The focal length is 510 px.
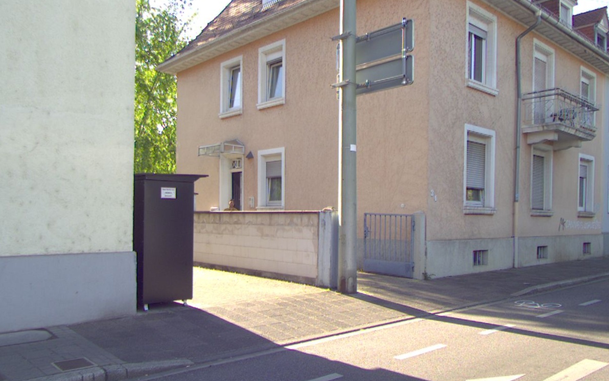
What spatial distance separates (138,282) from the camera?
7010 mm

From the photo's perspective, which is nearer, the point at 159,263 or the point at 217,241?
the point at 159,263

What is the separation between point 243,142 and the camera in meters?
17.5

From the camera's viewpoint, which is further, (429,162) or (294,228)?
(429,162)

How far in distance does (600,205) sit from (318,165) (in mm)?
12691

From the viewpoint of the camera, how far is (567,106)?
15.8 meters

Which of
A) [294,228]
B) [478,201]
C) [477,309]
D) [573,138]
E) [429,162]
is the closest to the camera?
[477,309]

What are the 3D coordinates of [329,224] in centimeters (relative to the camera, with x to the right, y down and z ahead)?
(47, 65, 998)

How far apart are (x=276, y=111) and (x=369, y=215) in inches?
192

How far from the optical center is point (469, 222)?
13.7m

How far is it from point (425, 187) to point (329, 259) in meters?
3.78

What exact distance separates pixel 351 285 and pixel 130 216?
4.46m

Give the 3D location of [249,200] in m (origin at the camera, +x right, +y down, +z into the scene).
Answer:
(-1.90, 0.34, 17.26)

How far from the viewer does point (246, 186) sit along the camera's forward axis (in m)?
17.4

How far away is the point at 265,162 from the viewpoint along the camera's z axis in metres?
16.9

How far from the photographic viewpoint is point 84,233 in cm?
653

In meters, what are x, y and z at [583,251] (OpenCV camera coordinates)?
(10.09, 2.17, 19.40)

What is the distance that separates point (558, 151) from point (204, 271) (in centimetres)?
1287

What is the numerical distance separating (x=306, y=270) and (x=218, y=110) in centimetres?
992

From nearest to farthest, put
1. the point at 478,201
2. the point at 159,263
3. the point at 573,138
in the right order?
the point at 159,263 < the point at 478,201 < the point at 573,138

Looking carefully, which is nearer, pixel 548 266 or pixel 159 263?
pixel 159 263

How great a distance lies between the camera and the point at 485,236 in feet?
46.9

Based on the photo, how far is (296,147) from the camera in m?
15.7
